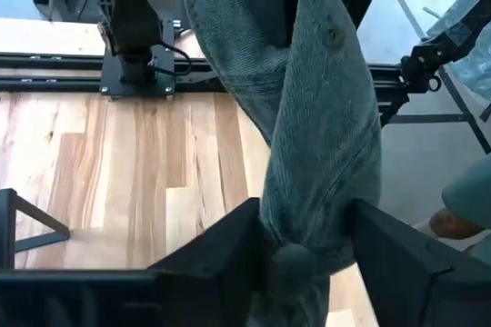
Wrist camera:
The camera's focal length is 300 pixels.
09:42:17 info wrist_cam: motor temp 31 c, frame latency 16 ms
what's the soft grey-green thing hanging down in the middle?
a piece of cloth, maybe a garment
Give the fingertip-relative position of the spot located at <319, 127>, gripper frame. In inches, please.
right by 0.1, up by 1.4 and back by 0.1
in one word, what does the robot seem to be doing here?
grasping
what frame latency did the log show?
16 ms
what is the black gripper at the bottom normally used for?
it's used for picking up and holding things.
